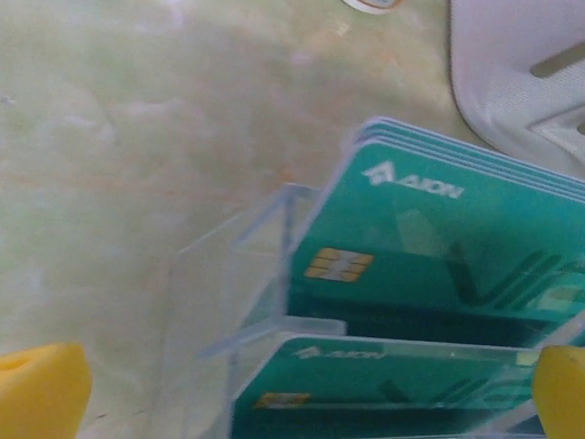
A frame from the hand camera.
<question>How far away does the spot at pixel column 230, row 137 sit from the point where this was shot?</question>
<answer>17.9 cm</answer>
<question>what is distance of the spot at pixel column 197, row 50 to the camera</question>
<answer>18.0 cm</answer>
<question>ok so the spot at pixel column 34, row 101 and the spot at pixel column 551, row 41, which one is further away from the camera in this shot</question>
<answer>the spot at pixel column 551, row 41</answer>
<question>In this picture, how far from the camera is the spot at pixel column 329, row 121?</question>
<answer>20.1 cm</answer>
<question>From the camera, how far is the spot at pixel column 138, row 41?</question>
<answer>17.0 cm</answer>
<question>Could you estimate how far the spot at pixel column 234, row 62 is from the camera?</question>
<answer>18.6 cm</answer>
